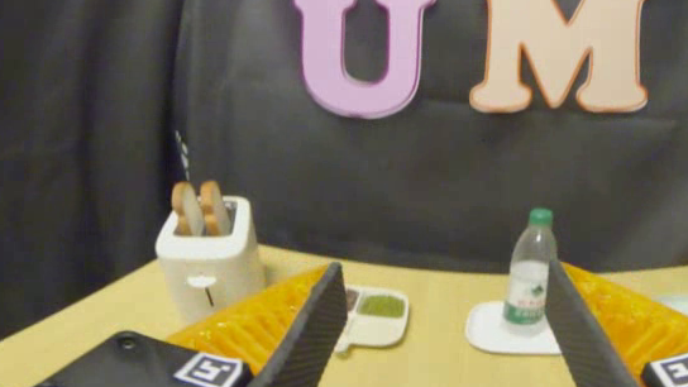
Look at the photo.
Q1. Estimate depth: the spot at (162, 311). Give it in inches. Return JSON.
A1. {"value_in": 23}

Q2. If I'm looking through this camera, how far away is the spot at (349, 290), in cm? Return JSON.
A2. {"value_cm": 65}

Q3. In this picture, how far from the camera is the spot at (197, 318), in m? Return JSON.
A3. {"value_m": 0.55}

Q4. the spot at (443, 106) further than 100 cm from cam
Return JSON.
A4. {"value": false}

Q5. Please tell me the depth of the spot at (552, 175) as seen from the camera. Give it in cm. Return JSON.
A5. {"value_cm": 68}

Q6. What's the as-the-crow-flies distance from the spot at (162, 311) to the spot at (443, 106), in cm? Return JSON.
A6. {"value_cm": 64}

